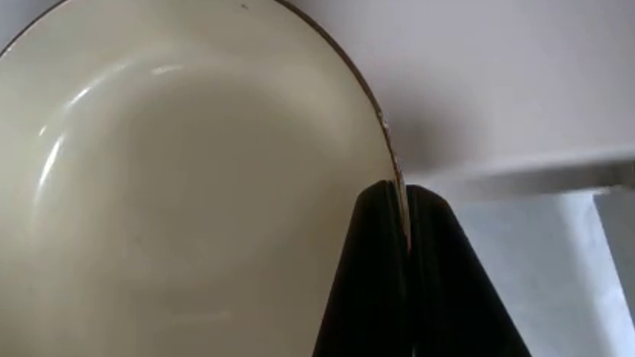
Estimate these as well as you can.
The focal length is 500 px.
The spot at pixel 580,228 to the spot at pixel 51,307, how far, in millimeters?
~546 millimeters.
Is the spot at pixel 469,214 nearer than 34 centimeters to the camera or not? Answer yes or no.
No.
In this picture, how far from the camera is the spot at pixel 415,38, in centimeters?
~20.5 centimeters.
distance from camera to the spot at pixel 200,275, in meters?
~0.162 meters.
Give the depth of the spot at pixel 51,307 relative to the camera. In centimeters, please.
~16.7 centimeters.
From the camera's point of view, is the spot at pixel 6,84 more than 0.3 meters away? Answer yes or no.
No.
